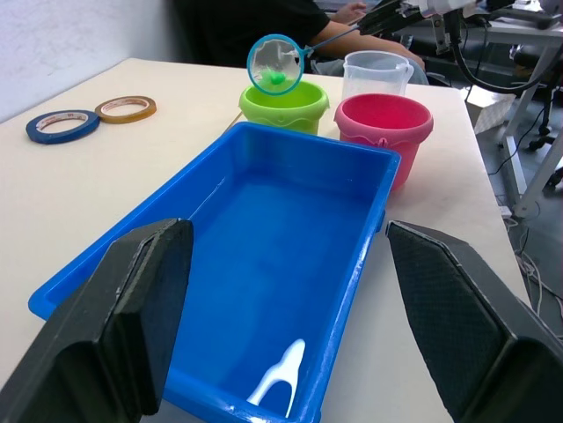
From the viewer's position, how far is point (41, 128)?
53.5cm

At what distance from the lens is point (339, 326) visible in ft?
0.62

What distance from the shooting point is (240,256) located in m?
0.31

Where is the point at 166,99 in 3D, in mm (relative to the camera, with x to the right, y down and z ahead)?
(-210, -208, 641)

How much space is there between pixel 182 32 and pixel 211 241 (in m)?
0.91

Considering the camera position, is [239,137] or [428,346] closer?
[428,346]

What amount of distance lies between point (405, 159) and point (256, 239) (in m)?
0.18

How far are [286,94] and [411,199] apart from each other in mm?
196

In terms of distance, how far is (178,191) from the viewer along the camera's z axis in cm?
29.7

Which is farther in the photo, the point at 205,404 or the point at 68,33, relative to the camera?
the point at 68,33

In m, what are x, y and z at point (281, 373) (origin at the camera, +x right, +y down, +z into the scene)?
(0.001, 0.105, 0.223)

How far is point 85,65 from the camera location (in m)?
0.71

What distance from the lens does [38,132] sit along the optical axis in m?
0.51

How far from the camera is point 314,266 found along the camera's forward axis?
29.5 cm

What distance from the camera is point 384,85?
43.0 cm

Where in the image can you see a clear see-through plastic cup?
(376, 73)

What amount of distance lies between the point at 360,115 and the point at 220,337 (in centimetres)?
29.5

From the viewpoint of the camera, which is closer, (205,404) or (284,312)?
(205,404)
